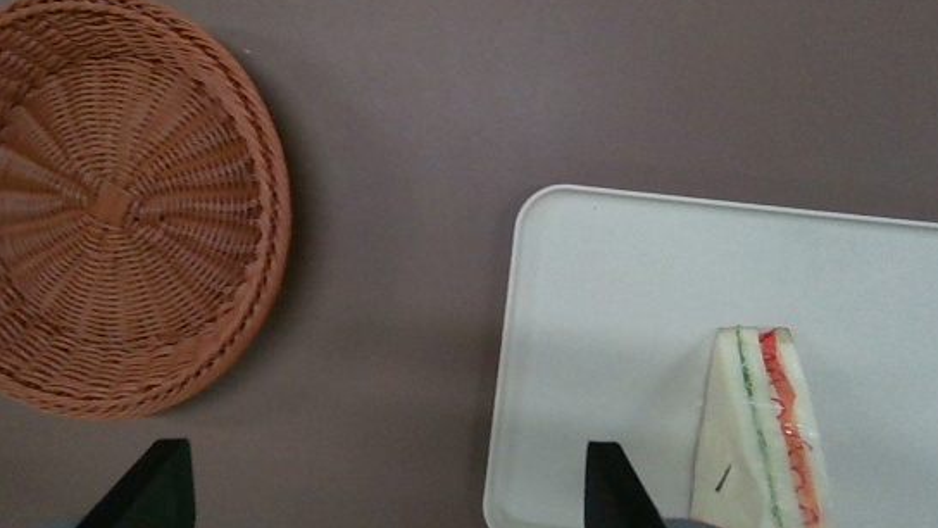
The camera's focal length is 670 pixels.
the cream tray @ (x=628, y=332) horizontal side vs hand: Right
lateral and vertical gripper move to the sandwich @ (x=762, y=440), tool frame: 20.8 centimeters right, 11.2 centimeters down
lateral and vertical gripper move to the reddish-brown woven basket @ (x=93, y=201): 24.5 centimeters left, 2.2 centimeters up
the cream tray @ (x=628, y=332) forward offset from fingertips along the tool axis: 29.8 centimeters
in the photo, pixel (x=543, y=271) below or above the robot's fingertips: Above
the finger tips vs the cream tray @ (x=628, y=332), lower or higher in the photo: Lower
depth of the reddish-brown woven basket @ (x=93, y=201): 49.2 centimeters
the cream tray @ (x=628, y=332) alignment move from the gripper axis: 14.3 centimeters right, 6.6 centimeters down
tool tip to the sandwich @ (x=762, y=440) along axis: 22.6 centimeters
